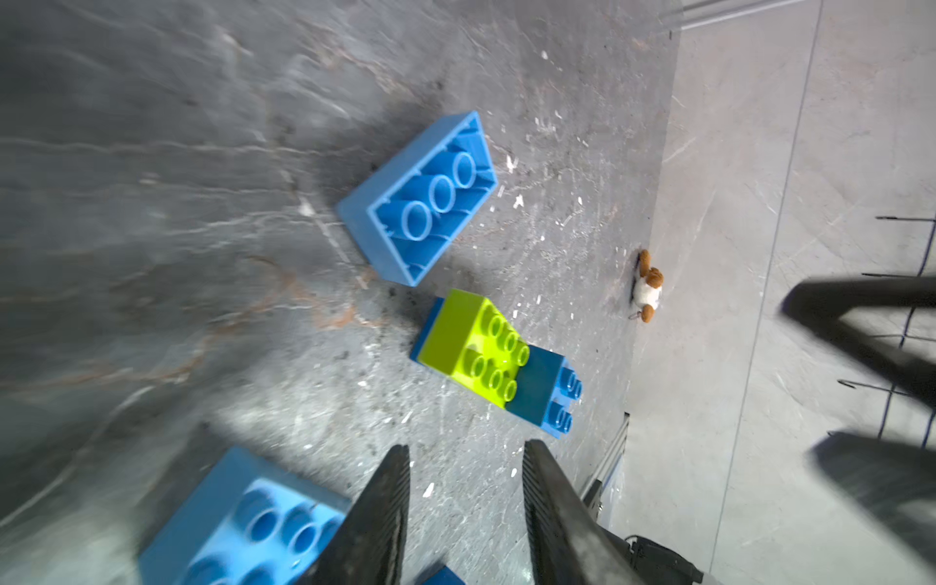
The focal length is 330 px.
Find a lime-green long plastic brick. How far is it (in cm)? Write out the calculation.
Pixel: (473, 348)
Edges: (460, 383), (499, 312)
Size in the image = √((499 - 460)² + (383 - 312)²) = 81 px
Physical size ≈ 3.0 cm
Depth = focal length × physical size / size in the image = 330 × 3.0 / 81 = 12.2 cm
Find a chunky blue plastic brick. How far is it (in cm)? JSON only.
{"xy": [411, 208], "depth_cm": 11.2}
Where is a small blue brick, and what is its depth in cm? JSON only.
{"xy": [547, 380], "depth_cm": 15.0}
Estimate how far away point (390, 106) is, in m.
0.12
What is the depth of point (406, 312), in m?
0.15
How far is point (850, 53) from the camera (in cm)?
48.5
